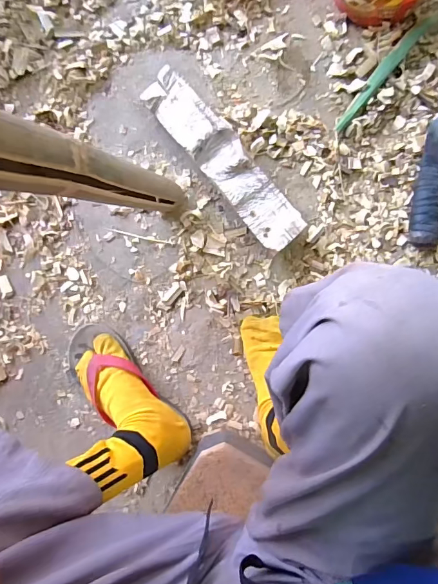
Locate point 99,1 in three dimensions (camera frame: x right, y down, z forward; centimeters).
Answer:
(-17.8, -43.6, 61.8)

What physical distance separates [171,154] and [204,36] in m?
0.180

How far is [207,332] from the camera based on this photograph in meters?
0.635

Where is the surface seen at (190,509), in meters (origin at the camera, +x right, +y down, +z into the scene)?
(-0.036, 0.282, 0.534)

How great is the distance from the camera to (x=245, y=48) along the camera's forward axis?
24.23 inches

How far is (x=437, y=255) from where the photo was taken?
0.599 meters

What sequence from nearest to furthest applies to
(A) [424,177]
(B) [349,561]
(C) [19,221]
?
(B) [349,561], (A) [424,177], (C) [19,221]

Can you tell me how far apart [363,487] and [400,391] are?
0.083m

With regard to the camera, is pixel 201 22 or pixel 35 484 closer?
pixel 35 484

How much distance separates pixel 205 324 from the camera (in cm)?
63.4

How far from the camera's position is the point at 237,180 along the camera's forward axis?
0.575 m

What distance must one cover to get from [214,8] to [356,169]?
320 mm

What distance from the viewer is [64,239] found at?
64.1 cm

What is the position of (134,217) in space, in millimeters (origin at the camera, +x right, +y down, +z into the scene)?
(-128, -115, 637)

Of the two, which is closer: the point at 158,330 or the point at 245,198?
the point at 245,198

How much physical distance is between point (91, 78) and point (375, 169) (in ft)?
1.473

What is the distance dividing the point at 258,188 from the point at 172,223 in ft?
0.477

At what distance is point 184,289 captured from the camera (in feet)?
2.068

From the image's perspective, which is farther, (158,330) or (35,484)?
(158,330)

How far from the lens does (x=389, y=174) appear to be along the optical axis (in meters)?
0.601

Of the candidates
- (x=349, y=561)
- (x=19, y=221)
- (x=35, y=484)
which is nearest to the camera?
(x=349, y=561)

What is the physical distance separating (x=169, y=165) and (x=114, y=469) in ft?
1.406

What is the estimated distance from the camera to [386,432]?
198mm
